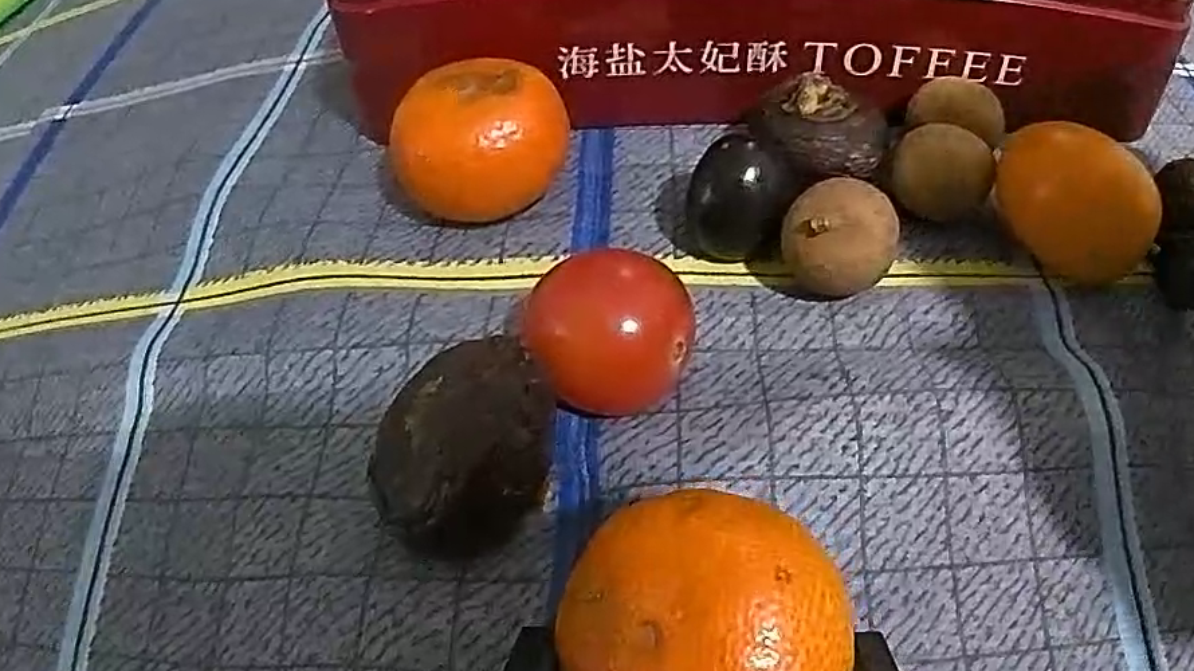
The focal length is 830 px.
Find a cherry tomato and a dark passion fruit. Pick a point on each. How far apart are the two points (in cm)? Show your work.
Cherry tomato: pixel (609, 330), depth: about 14.0 cm
Dark passion fruit: pixel (460, 446), depth: about 12.5 cm
Difference in the image plane: about 2.9 cm
Depth difference = 14.0 - 12.5 = 1.5 cm
Straight-line distance = sqrt(difference in the image plane^2 + depth difference^2) = sqrt(2.9^2 + 1.5^2) = 3.3 cm
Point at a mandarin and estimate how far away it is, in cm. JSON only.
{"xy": [704, 631], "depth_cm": 9.8}
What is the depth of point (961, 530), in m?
0.143
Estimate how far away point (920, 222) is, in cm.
18.7
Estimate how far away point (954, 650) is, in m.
0.131
